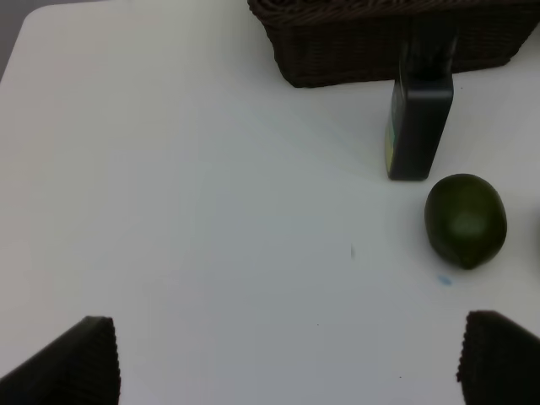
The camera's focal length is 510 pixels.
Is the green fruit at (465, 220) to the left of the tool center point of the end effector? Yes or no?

No

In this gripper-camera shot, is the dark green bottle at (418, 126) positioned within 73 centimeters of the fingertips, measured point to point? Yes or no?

Yes

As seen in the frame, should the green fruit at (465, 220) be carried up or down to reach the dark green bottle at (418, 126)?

Up

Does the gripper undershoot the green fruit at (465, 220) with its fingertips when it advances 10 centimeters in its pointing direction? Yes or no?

Yes

